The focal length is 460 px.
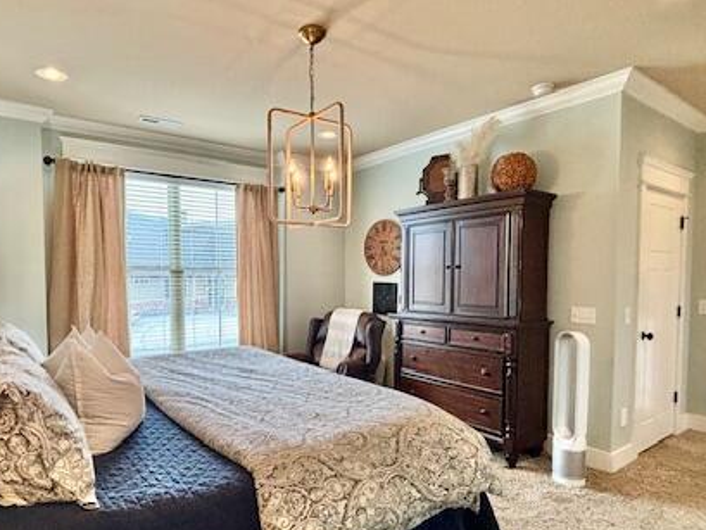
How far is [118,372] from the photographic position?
176 cm

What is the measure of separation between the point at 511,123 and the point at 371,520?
3292 millimetres

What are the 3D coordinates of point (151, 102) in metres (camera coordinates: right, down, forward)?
(-1.54, -1.21, 3.41)

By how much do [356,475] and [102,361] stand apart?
1.13 meters

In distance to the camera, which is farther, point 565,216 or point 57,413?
point 565,216

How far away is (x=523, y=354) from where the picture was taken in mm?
3332

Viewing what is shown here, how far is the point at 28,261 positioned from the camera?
3292 millimetres

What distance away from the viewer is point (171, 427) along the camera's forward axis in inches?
70.1

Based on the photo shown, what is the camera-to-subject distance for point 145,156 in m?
4.01

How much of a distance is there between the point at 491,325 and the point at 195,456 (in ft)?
8.10

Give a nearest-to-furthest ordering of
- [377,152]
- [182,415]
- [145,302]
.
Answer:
[182,415]
[145,302]
[377,152]

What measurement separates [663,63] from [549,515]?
2771 millimetres

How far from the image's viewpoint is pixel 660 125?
12.2 feet

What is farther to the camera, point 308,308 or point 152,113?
point 308,308

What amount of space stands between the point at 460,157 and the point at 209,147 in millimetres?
2398

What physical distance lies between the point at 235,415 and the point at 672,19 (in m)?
2.89

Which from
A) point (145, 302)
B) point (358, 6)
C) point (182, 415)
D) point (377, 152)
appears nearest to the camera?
point (182, 415)

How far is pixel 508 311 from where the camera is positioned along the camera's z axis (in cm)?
336

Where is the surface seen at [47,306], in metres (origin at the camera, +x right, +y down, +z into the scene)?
(-2.48, 0.34, 3.44)

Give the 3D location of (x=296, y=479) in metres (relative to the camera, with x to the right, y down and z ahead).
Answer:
(-0.18, 0.67, 1.36)

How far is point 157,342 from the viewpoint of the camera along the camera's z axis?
4.08 m

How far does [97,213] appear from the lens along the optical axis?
3.67m

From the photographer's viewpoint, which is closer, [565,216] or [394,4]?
[394,4]
